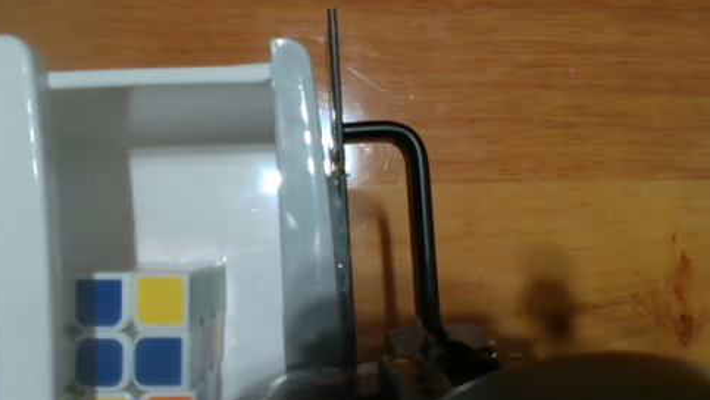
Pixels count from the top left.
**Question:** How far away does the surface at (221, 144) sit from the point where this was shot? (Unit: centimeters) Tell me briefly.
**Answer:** About 27.7 cm.

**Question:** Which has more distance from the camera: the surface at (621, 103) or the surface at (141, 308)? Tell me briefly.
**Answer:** That's the surface at (621, 103).

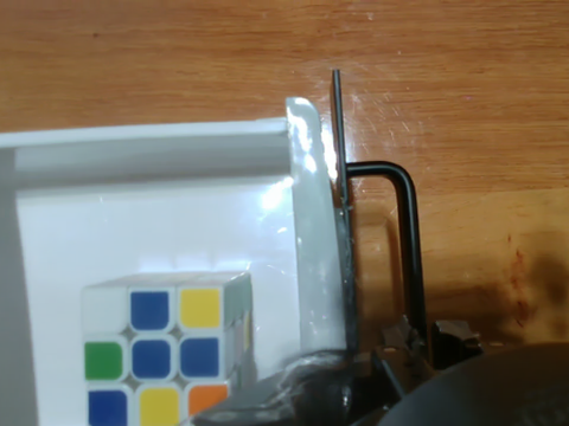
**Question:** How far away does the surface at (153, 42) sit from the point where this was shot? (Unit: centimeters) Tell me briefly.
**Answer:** About 38.1 cm.

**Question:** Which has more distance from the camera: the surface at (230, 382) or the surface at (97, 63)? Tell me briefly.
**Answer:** That's the surface at (97, 63).

